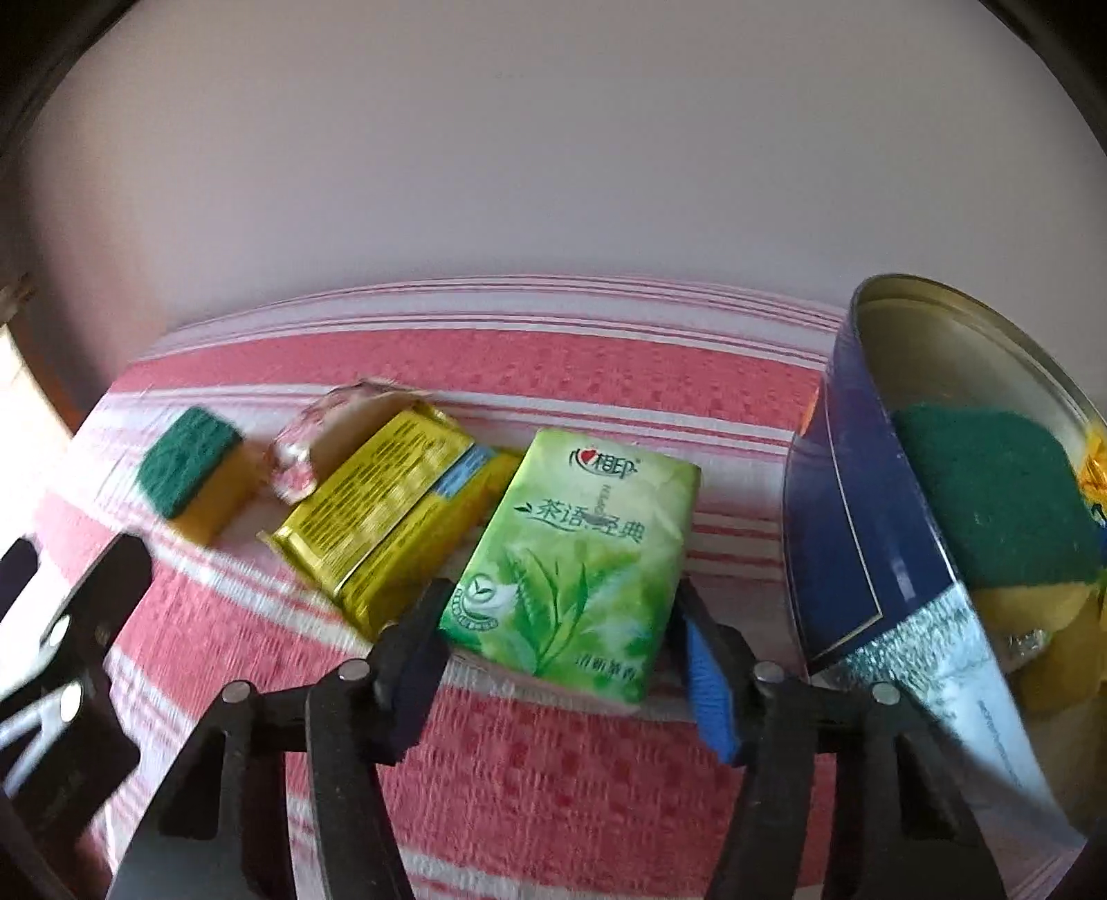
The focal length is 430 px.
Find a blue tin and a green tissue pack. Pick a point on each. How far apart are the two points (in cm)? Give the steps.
Blue tin: at (850, 527), depth ≈ 9.6 cm
Green tissue pack: at (573, 553), depth ≈ 10.7 cm
Gap in the image plane ≈ 7.6 cm
Depth gap = 10.7 - 9.6 = 1.1 cm
Total distance = sqrt(gap in the image plane^2 + depth gap^2) = sqrt(7.6^2 + 1.1^2) = 7.7 cm
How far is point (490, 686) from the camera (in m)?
0.123
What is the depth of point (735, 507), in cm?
16.0
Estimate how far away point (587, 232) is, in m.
0.267
